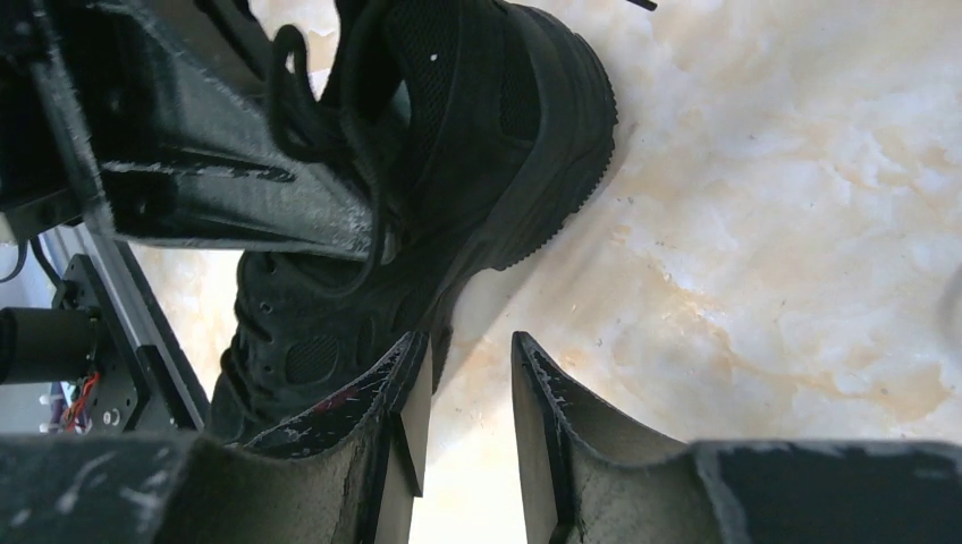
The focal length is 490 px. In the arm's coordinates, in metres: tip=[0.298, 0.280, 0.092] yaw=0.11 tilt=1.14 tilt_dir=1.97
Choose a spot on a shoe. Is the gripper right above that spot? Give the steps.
Shoe: at (492, 169)
Spot straight below the gripper: (561, 350)
Error right in the picture ~ 0.002 m
Error up in the picture ~ 0.060 m
Picture right, in the arm's axes = (cos(yaw), sin(yaw)) = (cos(0.11), sin(0.11)) = (0.994, 0.110)
Picture up, in the arm's axes = (-sin(yaw), cos(yaw)) = (-0.110, 0.994)
Move = error right * picture right + error up * picture up = 0.002 * (0.994, 0.110) + 0.060 * (-0.110, 0.994) = (-0.005, 0.060) m
Goal = tip + move = (0.298, 0.280) + (-0.005, 0.060) = (0.293, 0.340) m
Length of the move = sqrt((-0.005)**2 + 0.060**2) = 0.060 m
Lined up (within 0.02 m)? 0.060 >= 0.02, so no
